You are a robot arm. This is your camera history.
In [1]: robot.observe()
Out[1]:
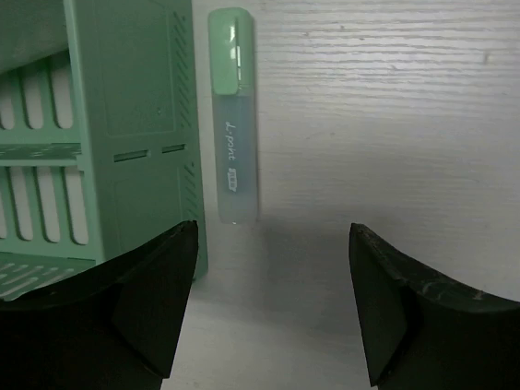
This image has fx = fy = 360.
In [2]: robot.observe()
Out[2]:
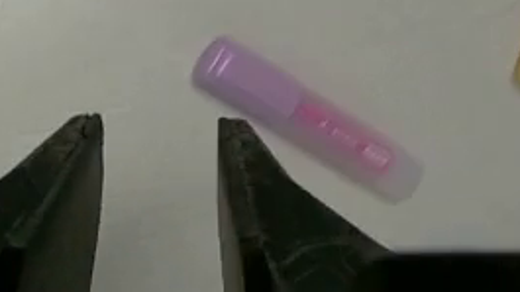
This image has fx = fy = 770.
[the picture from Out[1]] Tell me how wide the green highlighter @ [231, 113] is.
2.4 cm
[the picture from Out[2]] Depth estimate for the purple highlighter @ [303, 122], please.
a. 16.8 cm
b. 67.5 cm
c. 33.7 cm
c
